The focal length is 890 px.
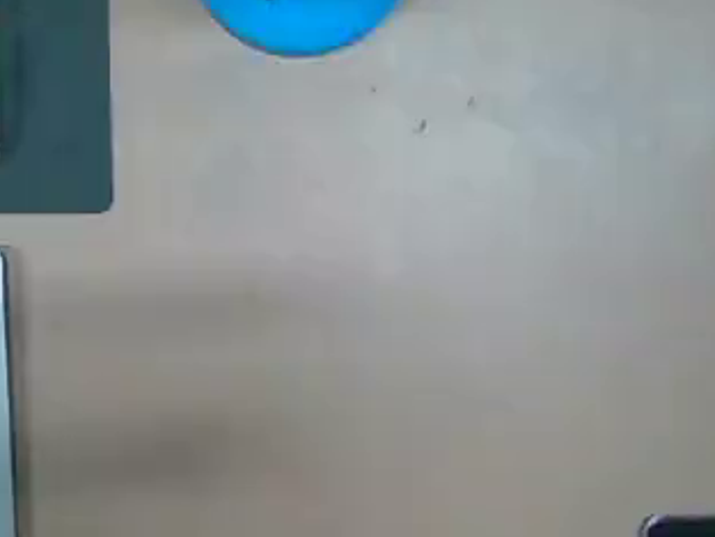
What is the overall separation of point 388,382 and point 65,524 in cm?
23.4

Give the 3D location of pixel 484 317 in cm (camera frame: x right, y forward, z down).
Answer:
(7.9, 56.9, 3.2)

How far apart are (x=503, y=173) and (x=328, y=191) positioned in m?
0.11

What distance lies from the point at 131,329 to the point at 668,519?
0.37 meters

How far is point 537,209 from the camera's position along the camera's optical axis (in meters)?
0.57

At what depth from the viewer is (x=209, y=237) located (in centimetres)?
55.6

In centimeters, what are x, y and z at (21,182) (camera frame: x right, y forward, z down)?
(-21.1, 54.7, -5.4)

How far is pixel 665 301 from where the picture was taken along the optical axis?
57.5cm

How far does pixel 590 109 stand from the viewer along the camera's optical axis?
566mm

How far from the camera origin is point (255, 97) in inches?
21.81

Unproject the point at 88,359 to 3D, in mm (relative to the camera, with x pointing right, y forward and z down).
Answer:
(-173, 556, 58)

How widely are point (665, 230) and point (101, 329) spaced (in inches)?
14.10

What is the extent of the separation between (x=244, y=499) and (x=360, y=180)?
0.715ft

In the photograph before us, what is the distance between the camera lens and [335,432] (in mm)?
567

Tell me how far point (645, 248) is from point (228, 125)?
269 mm

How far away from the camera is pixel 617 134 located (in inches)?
22.35

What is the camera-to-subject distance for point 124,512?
0.56 metres

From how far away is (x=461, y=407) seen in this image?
571 mm
